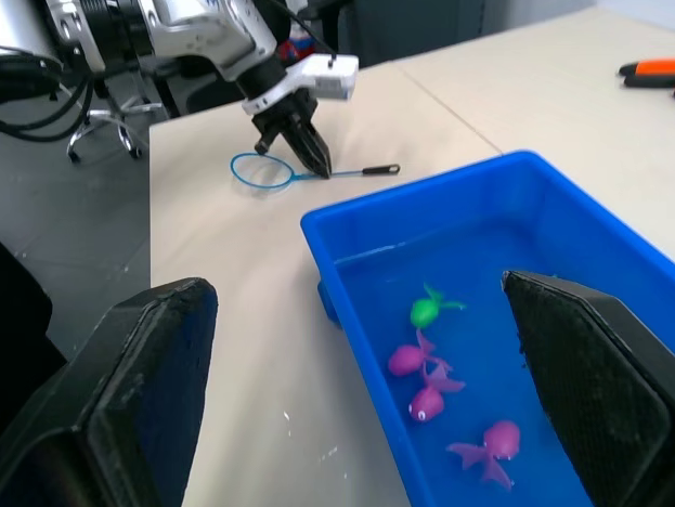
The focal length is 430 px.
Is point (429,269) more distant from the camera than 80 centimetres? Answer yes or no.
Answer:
no
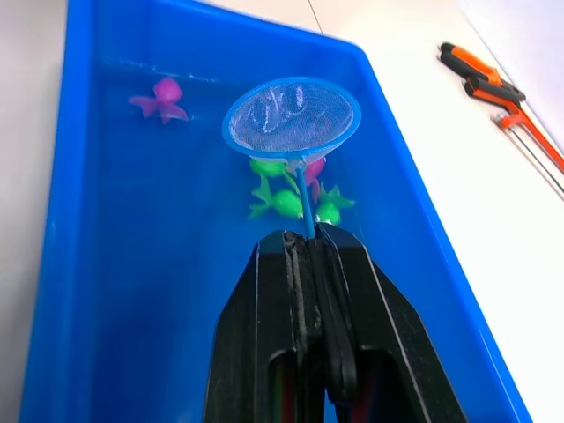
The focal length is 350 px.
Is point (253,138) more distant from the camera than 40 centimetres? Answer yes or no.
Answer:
no
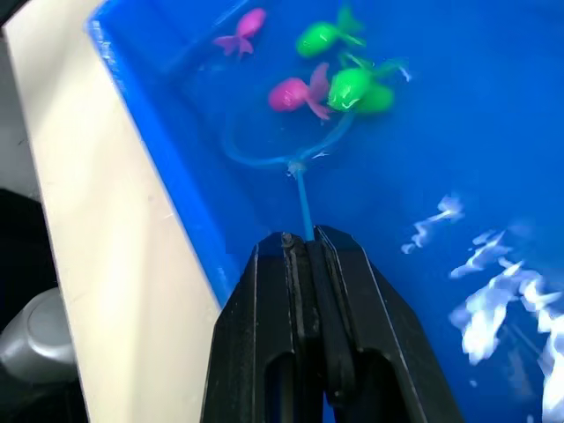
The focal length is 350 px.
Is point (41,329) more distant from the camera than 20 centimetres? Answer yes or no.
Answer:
yes
